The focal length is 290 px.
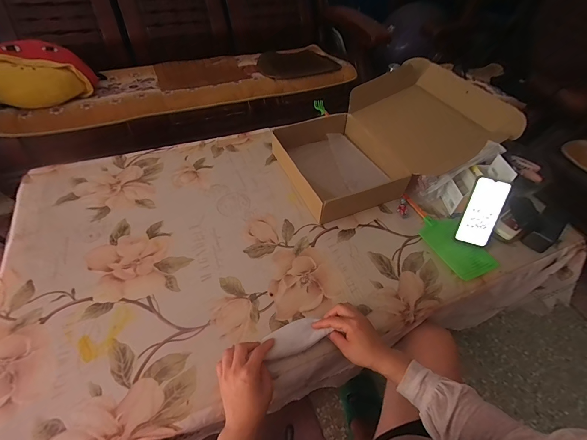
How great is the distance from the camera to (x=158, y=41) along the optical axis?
1.53 metres

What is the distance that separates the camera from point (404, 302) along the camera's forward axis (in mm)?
609

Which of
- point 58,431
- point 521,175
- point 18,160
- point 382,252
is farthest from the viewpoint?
point 18,160

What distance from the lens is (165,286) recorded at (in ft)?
1.99

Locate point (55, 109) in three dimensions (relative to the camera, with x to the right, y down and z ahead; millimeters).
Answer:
(-947, -441, 1171)

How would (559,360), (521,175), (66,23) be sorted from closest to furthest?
(521,175) → (559,360) → (66,23)

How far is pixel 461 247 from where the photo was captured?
702 millimetres

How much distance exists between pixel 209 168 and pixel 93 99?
0.79 meters

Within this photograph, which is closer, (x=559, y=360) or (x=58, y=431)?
(x=58, y=431)

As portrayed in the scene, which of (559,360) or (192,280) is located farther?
(559,360)

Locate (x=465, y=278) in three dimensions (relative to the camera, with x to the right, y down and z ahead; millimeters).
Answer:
(379, 129, 649)

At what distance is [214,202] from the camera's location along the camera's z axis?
2.523ft

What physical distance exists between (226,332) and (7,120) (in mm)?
1237

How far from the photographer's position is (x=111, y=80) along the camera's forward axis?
146.2 cm

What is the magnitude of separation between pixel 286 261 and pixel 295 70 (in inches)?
51.19

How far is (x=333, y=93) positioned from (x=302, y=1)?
70.2 centimetres

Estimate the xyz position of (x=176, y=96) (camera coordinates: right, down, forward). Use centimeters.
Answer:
(-51.1, -54.3, 128.9)

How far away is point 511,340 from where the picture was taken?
103.2cm

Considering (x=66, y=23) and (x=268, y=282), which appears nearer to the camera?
(x=268, y=282)

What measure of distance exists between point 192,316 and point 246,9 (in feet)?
5.54

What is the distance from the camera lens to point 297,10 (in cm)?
167.6

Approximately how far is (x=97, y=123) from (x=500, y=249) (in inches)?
58.76

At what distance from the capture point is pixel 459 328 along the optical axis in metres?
0.84
